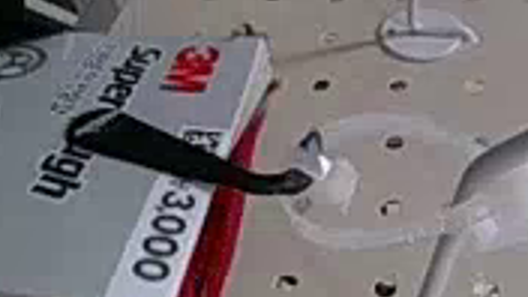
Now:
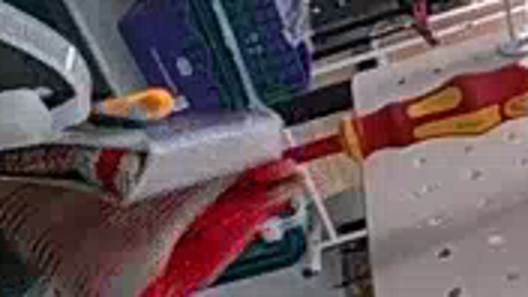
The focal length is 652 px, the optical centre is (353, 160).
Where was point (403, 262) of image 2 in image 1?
out of view
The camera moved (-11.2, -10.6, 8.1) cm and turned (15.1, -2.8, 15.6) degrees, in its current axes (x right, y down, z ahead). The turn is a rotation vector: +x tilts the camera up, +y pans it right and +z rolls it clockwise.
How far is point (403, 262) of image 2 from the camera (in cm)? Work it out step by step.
In image 1: out of view, so can't triangulate
Depth ≈ 34.7 cm
